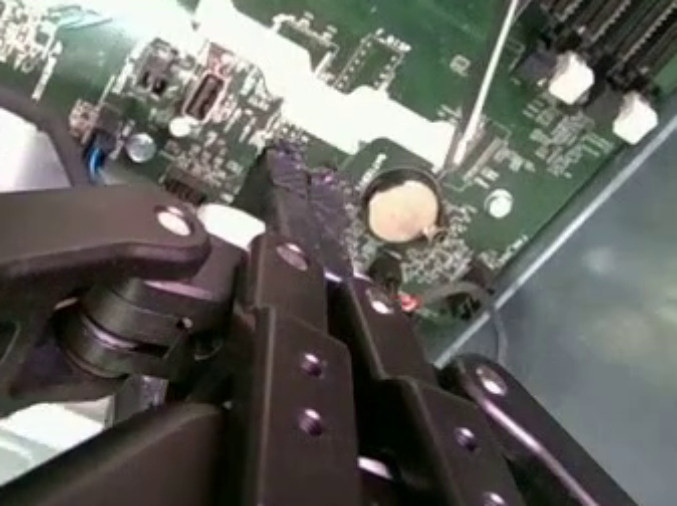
As for the surface at x=147, y=454 and the surface at x=193, y=69, the farther away is the surface at x=193, y=69.
The coin battery seen at x=396, y=207 and the surface at x=147, y=454 sit about 15.6 cm from each other.
From the lens, the coin battery seen at x=396, y=207 is about 22.4 cm away.
The surface at x=485, y=390 appears at a camera distance of 11.9 cm.
In camera coordinates, the surface at x=493, y=201 has a depth of 23.1 cm.
The surface at x=637, y=229 appears at a camera distance of 21.0 cm.
The camera is separated from the surface at x=167, y=45 by 19.8 cm.
